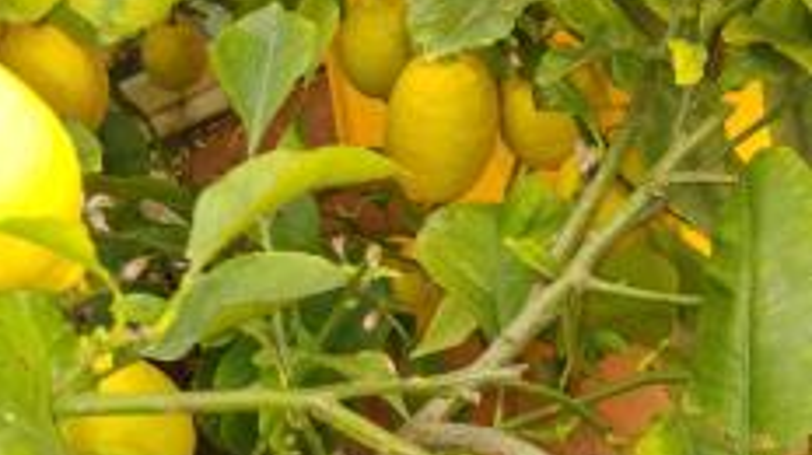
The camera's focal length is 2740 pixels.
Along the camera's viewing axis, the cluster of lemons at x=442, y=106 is 1.53 meters out.
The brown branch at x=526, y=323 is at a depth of 1.25 meters.
